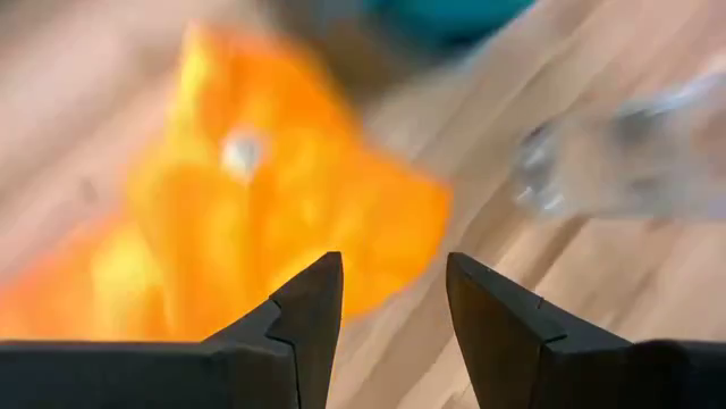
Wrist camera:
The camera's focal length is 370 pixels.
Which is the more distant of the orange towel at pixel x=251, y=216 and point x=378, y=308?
point x=378, y=308
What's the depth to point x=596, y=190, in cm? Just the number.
33.8
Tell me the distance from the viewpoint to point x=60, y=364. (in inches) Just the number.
1.3
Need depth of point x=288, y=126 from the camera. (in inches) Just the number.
9.4
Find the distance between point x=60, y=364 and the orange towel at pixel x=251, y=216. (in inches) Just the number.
8.1
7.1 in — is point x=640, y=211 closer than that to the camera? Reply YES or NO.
NO.
